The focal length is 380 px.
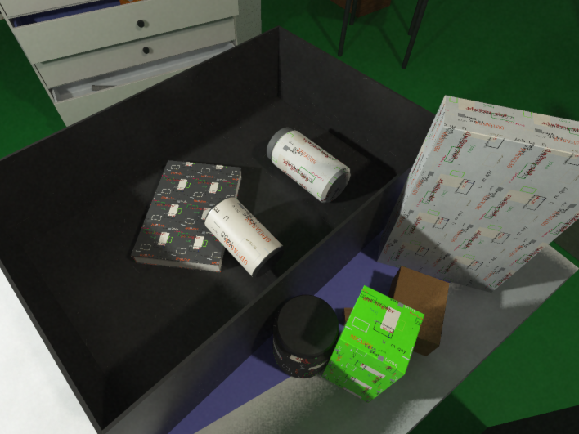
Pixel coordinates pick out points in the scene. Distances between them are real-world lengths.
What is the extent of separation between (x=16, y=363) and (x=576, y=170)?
2.407ft

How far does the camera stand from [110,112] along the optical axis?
586 millimetres

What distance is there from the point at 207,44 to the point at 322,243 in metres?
1.554

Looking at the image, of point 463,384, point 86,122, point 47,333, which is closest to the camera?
point 47,333

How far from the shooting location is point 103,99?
5.091 feet

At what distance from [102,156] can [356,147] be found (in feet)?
1.574

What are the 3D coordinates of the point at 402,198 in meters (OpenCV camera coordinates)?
(0.160, -0.027, 0.536)

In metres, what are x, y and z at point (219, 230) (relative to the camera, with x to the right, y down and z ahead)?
(-0.107, 0.020, 0.571)

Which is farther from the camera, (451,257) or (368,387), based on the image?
(451,257)

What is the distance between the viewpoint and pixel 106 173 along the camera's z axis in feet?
2.150

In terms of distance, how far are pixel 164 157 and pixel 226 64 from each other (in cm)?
21.5

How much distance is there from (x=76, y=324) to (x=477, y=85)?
226.7 centimetres

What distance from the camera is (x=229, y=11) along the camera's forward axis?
157.6 cm

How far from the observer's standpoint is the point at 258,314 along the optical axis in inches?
17.51

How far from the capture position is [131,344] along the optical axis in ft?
1.776

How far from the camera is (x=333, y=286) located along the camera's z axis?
2.002 ft

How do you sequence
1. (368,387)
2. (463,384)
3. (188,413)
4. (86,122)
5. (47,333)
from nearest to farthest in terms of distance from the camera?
(47,333), (368,387), (188,413), (86,122), (463,384)

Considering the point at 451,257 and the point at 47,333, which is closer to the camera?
the point at 47,333

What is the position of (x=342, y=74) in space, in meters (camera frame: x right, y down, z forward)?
(0.097, -0.262, 0.689)

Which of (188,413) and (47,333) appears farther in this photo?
(188,413)

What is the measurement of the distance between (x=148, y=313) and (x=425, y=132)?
1.738 ft

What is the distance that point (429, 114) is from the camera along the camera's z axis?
605 millimetres

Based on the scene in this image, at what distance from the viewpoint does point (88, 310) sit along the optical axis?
22.32 inches
